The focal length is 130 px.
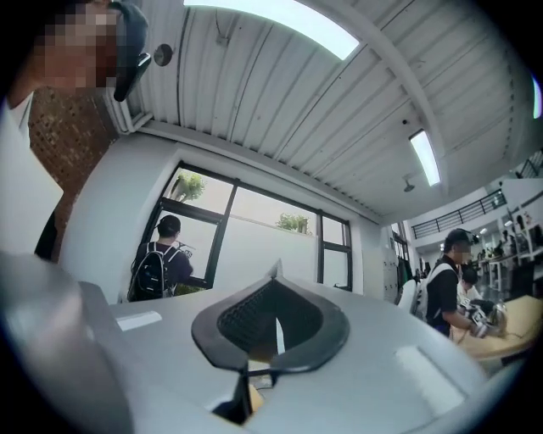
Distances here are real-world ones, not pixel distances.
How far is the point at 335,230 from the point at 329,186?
1.04 m

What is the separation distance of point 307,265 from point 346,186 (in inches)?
64.12

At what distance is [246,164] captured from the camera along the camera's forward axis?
1787 millimetres

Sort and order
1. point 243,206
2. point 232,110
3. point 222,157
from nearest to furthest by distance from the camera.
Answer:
1. point 232,110
2. point 222,157
3. point 243,206

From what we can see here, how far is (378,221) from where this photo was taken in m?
2.97

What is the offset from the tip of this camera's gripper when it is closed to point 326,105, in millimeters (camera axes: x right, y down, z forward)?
(569, -1200, 964)

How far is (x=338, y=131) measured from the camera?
4.336ft

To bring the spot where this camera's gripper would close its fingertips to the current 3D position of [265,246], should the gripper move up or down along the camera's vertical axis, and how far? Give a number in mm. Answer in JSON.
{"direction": "down", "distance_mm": 434}

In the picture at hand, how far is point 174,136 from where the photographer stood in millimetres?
1344

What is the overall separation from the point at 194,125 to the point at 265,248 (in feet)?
6.75

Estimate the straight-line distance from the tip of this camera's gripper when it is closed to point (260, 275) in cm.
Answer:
177.2

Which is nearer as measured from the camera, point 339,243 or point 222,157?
point 222,157

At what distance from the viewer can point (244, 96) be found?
1085mm

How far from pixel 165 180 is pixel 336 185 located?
9.032ft

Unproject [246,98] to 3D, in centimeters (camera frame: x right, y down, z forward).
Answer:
(-29.5, -125.4, 111.3)

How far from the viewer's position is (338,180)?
2108 millimetres

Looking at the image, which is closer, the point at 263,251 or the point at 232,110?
the point at 232,110

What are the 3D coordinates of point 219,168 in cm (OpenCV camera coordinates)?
(-80.2, -66.7, 176.5)

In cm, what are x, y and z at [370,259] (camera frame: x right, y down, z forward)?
(188.2, 90.9, 206.4)

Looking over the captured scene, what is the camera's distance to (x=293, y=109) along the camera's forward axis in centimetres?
118.6

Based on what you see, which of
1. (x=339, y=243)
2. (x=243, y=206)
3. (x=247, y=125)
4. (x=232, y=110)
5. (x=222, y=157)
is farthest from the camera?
(x=339, y=243)

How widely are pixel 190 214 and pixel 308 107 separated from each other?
6.230ft

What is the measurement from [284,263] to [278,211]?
854 mm

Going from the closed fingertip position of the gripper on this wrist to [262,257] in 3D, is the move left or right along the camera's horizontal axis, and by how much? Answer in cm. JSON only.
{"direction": "left", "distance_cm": 14.7}

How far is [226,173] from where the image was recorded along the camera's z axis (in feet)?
6.08

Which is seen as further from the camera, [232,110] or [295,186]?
[295,186]

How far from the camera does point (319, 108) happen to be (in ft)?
3.65
